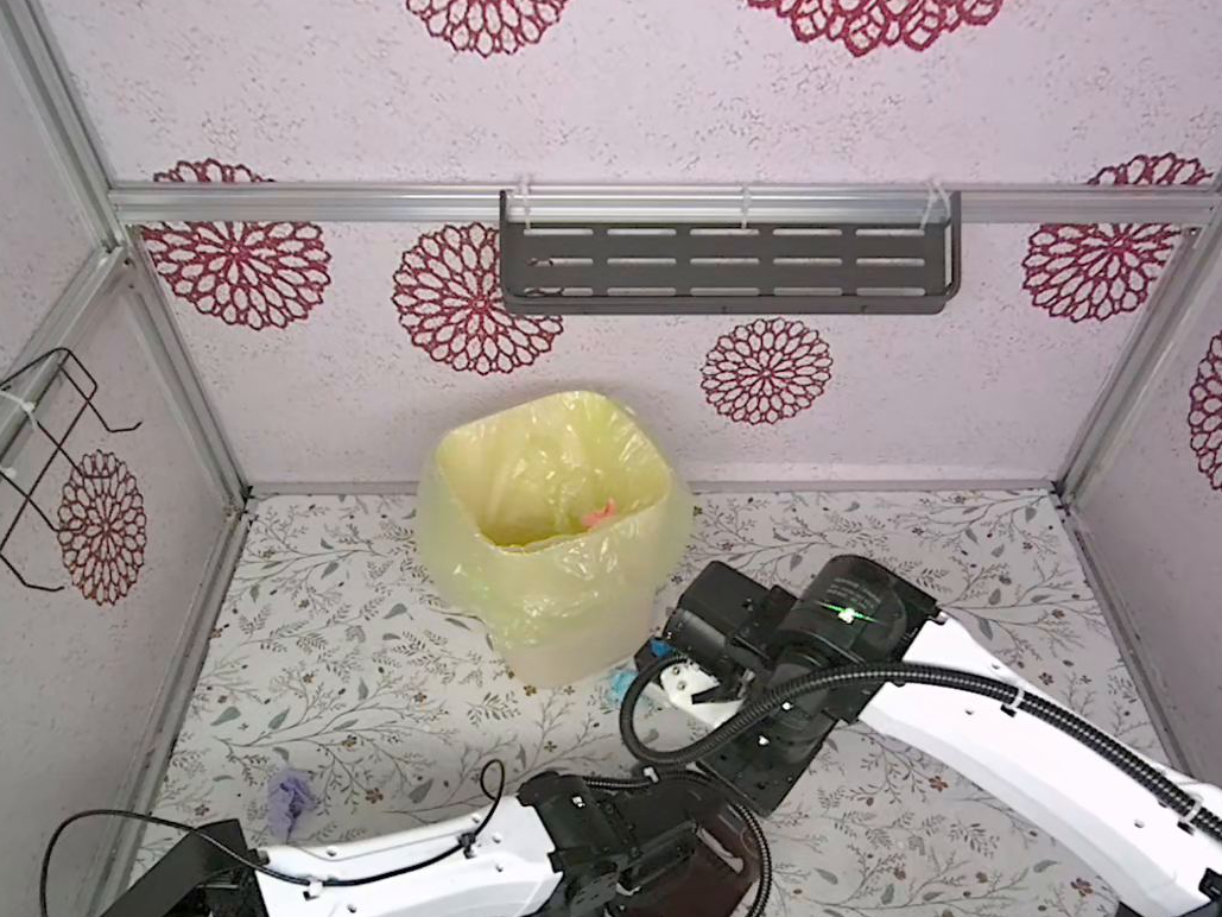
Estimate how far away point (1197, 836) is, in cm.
43.3
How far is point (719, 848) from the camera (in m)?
0.815
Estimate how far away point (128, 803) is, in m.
0.990
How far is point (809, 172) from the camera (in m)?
0.941
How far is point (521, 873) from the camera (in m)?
0.534
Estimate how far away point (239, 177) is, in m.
0.932
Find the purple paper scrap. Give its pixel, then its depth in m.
(291, 797), 0.929 m
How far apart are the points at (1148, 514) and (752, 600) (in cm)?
84.3
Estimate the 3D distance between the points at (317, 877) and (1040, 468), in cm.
115.4
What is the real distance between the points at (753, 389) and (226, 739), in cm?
77.7
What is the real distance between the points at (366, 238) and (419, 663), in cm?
49.0
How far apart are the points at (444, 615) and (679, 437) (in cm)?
41.0
